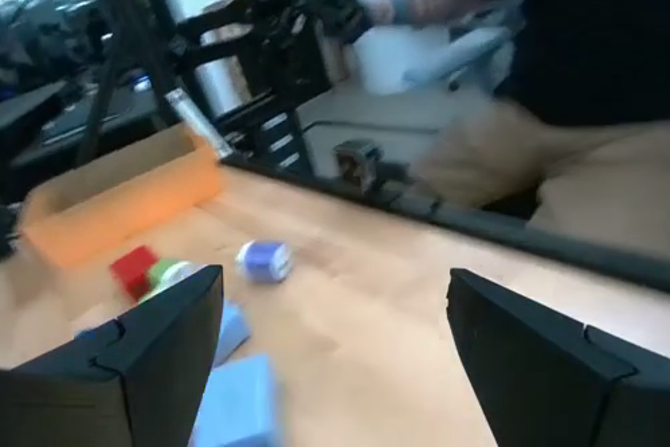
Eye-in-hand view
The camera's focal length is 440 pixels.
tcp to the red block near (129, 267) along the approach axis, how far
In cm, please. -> 28.1 cm.
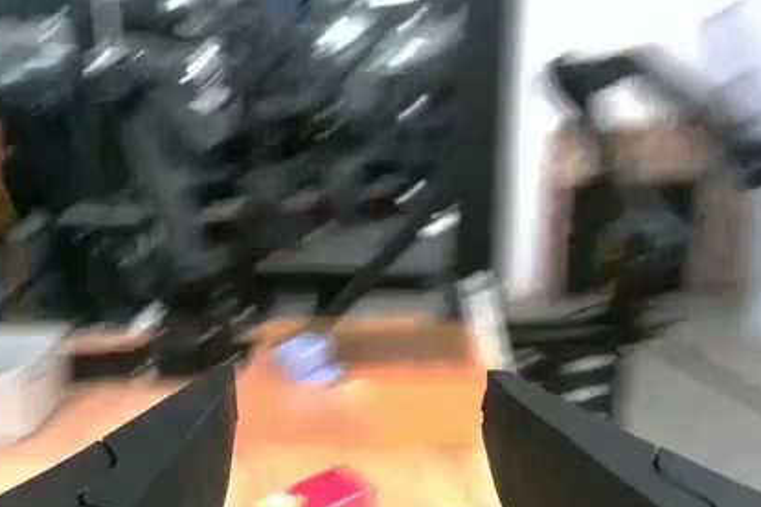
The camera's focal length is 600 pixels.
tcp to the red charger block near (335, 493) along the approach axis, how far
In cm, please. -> 30.1 cm.
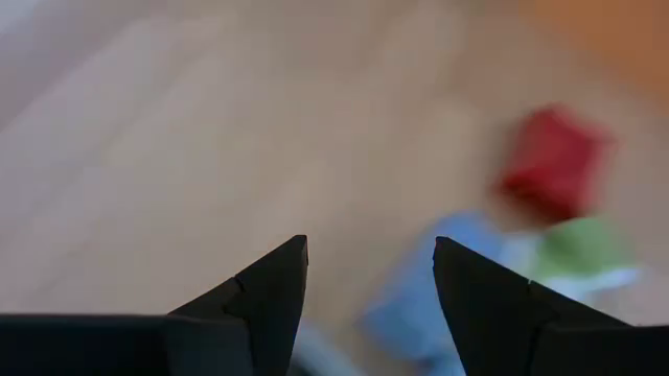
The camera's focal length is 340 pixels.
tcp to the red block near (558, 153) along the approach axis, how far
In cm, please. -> 8.8 cm.
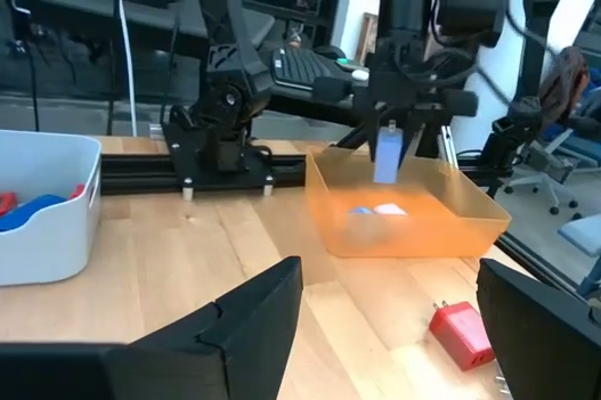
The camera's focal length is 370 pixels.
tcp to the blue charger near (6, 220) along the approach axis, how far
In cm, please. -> 21.8 cm.
